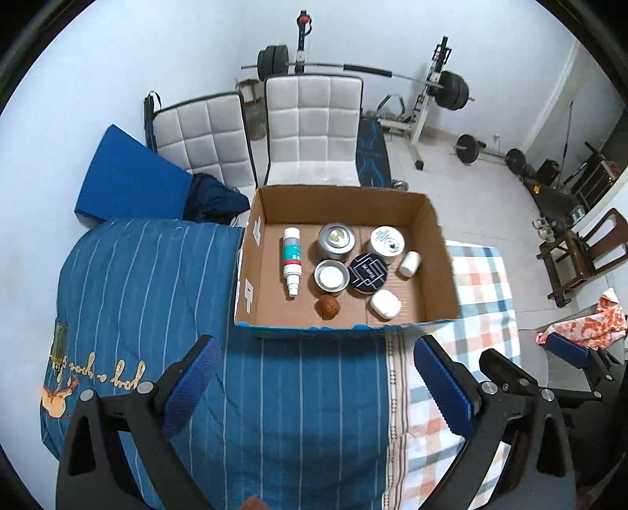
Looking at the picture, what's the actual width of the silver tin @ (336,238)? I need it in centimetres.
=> 6.7 cm
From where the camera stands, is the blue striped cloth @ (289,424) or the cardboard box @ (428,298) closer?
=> the blue striped cloth
